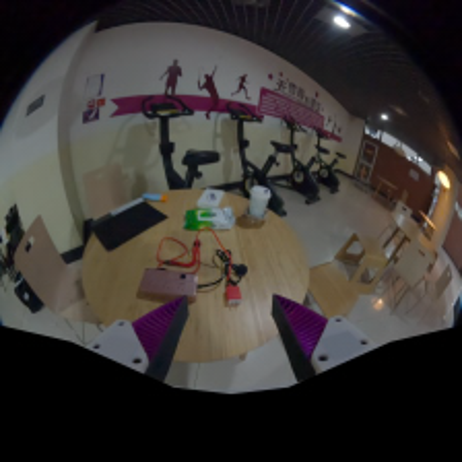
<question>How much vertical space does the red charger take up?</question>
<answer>The red charger rises 2.6 centimeters from the table.</answer>
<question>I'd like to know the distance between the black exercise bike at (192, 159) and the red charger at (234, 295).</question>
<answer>distance from the black exercise bike at (192, 159) to the red charger at (234, 295) is roughly 103.5 centimeters</answer>
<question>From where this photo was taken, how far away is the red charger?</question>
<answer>The estimated depth of the red charger from the camera is 47.0 centimeters.</answer>
